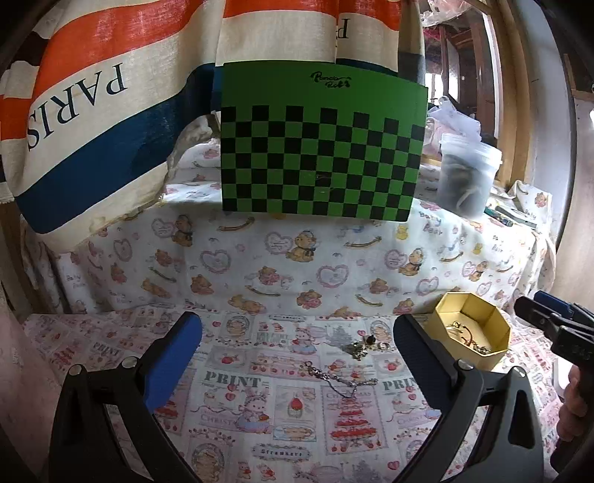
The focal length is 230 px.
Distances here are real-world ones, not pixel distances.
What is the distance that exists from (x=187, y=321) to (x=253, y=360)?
0.471ft

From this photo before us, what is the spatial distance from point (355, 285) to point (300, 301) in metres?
0.068

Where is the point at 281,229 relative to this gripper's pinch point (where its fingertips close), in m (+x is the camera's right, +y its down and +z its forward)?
(-0.014, -0.054, 0.094)

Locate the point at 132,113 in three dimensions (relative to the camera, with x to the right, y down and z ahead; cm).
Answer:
(-16.0, -13.2, 15.2)

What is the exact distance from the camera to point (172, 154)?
161 mm

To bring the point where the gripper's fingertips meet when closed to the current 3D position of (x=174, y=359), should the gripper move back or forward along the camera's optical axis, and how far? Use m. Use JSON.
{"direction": "back", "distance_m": 0.058}

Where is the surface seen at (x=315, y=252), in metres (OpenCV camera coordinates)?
(0.020, 0.005, 0.239)

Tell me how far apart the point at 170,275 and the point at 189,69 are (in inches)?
9.18

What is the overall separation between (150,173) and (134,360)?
202 millimetres

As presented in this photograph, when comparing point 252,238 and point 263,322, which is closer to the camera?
point 252,238

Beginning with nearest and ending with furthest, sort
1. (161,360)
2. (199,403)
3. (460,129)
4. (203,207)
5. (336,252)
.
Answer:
(161,360) → (199,403) → (203,207) → (336,252) → (460,129)

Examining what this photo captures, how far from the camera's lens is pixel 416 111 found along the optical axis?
14.7cm

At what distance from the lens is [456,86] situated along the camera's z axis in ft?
2.127

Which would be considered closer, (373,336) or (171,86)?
(171,86)

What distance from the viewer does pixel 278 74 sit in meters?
0.136

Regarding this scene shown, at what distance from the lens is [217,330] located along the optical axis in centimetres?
24.2

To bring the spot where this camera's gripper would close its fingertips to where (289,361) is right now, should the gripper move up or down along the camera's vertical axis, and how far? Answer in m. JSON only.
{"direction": "down", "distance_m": 0.081}

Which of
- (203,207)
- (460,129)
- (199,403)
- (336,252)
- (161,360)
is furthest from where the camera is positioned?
(460,129)

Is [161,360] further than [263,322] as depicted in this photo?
No

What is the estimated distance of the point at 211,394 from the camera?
166mm

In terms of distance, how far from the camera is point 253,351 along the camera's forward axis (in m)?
0.219

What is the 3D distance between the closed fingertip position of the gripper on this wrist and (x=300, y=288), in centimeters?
13.0

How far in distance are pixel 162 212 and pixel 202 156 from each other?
0.406 ft

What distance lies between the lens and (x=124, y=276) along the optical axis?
0.806 ft

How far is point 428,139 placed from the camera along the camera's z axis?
349 mm

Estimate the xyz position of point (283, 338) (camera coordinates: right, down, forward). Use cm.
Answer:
(-1.4, 10.0, 24.0)

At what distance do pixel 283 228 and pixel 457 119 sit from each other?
444mm
